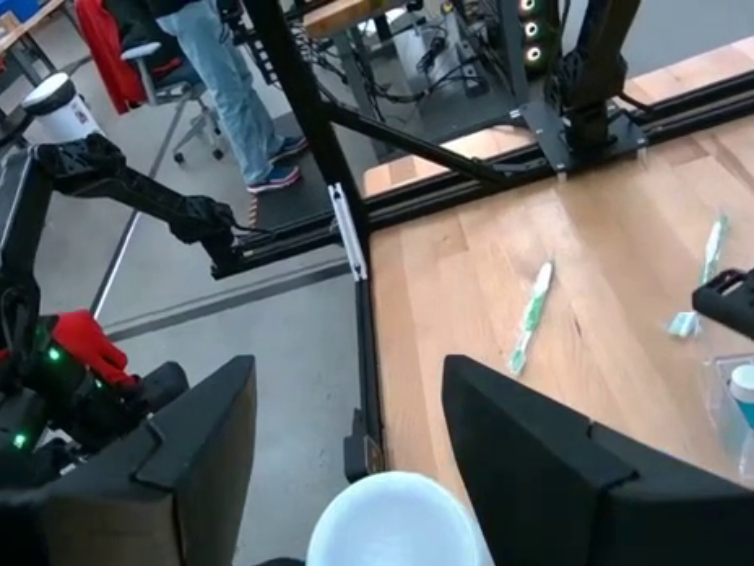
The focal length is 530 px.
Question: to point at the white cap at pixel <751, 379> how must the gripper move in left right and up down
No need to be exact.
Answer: right: 0.33 metres, down: 0.15 metres

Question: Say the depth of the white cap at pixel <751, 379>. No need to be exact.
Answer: about 0.40 metres

